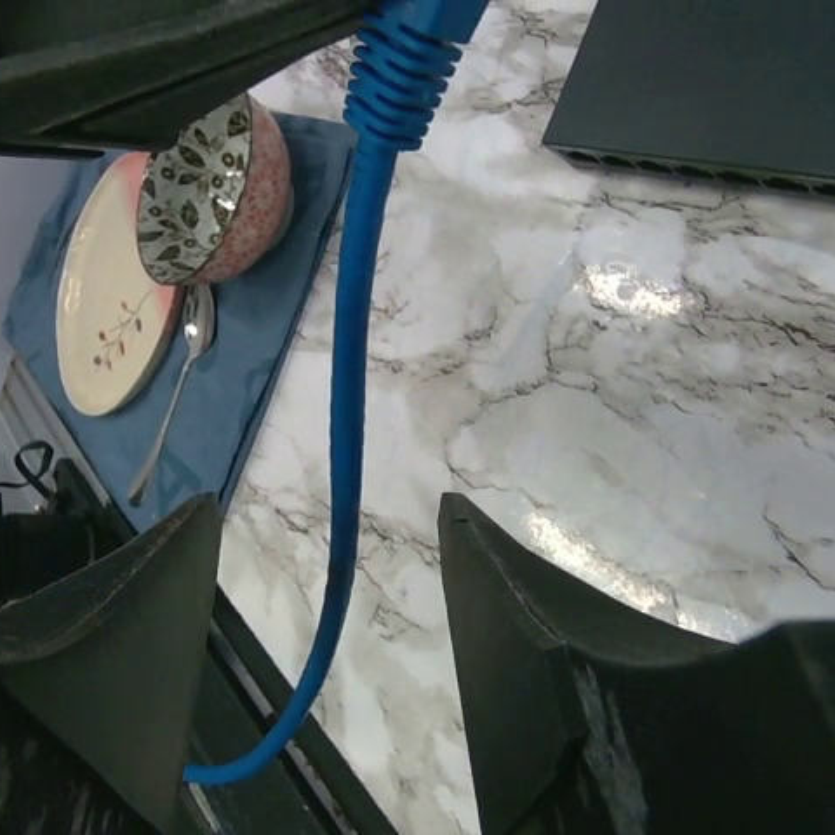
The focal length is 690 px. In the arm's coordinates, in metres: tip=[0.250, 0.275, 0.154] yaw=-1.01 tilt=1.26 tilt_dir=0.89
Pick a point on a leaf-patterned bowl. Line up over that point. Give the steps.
Leaf-patterned bowl: at (216, 192)
Going straight down, the gripper lands at: (607, 541)
Gap right in the picture: about -0.214 m
Gap up in the picture: about 0.227 m
Picture right, in the arm's axes = (cos(yaw), sin(yaw)) = (cos(-1.01), sin(-1.01)) = (0.532, -0.847)
Picture up, in the arm's axes = (-sin(yaw), cos(yaw)) = (0.847, 0.532)
Move = gap right * picture right + gap up * picture up = -0.214 * (0.532, -0.847) + 0.227 * (0.847, 0.532) = (0.078, 0.302) m
Target = tip + move = (0.250, 0.275) + (0.078, 0.302) = (0.328, 0.577) m
Length of the move = sqrt(0.078^2 + 0.302^2) = 0.312 m
Lined up already (within 0.02 m)? 0.312 >= 0.02, so no
